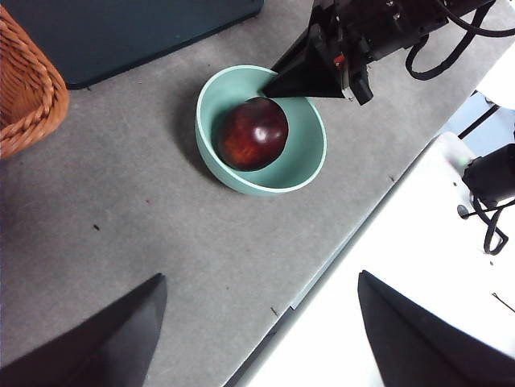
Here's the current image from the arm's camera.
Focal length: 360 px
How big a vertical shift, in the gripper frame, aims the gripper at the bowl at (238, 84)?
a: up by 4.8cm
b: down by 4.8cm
a
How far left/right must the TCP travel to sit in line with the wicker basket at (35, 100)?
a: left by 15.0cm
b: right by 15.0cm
a
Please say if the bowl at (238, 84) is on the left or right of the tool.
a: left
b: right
a
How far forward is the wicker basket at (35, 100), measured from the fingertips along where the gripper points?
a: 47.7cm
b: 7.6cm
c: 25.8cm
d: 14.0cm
d
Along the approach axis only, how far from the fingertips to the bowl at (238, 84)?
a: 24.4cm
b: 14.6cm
a
